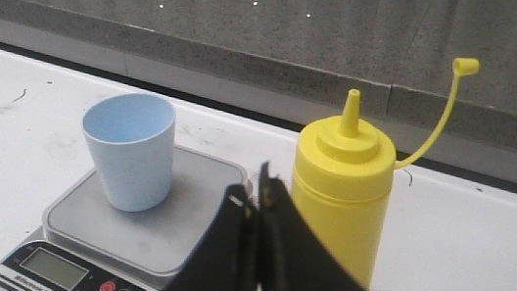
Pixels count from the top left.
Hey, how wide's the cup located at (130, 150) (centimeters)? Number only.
6.6
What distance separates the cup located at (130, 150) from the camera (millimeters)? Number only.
377
